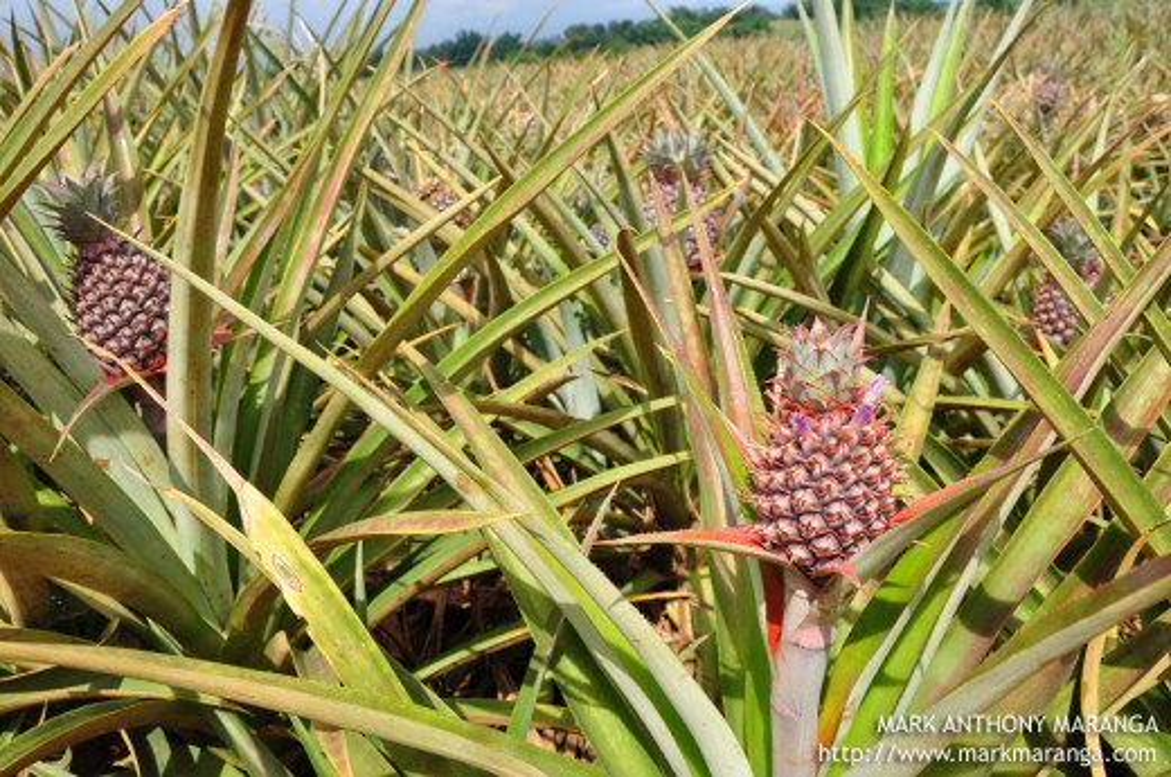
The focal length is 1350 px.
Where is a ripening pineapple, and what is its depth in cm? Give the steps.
Position in the image: (823, 456)
Opposite edges: (818, 575), (827, 327)
Size in pixels = sqrt((827 - 818)^2 + (575 - 327)^2) = 248 px
Physical size ≈ 13.5 cm
Distance = focal length * physical size / size in pixels = 1350 * 13.5 / 248 = 73.5 cm
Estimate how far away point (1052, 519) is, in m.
0.887
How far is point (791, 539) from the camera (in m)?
0.737
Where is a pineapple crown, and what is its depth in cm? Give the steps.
Position in the image: (825, 368)
Opposite edges: (782, 359), (881, 383)
Size in pixels = sqrt((881 - 782)^2 + (383 - 359)^2) = 102 px
Physical size ≈ 5.6 cm
Distance = focal length * physical size / size in pixels = 1350 * 5.6 / 102 = 74.1 cm
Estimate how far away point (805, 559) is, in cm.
73.5
